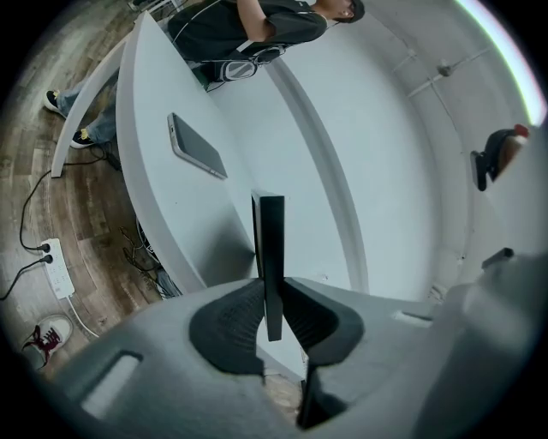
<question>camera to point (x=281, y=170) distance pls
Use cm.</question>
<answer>110.2 cm</answer>
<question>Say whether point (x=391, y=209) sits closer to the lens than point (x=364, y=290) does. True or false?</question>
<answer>True</answer>
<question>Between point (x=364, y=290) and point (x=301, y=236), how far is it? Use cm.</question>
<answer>107.2 cm</answer>
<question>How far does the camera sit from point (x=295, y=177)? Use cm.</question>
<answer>111.2 cm</answer>
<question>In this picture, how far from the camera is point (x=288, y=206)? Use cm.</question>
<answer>114.8 cm</answer>
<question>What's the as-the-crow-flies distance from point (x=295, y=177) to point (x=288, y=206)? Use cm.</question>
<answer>27.1 cm</answer>
